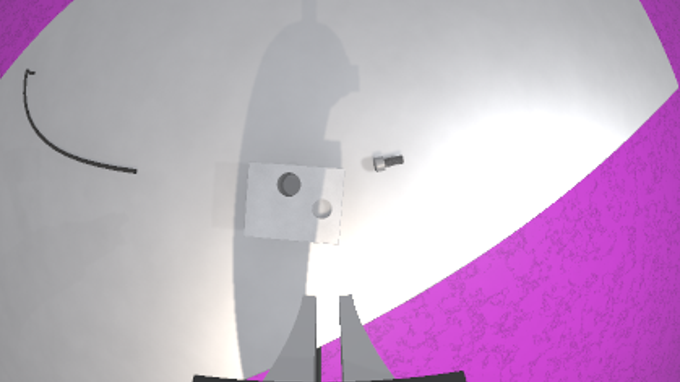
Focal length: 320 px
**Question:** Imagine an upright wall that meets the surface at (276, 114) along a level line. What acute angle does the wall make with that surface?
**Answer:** 90°.

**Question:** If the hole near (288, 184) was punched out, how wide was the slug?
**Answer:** 23 millimetres.

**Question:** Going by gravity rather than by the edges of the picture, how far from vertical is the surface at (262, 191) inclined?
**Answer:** 90°.

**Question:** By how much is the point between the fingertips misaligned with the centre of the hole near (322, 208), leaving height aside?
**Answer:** 27 millimetres.

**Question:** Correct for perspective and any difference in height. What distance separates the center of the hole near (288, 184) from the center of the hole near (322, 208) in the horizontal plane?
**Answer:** 39 millimetres.

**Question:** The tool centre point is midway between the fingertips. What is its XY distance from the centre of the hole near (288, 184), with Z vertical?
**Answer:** 60 millimetres.

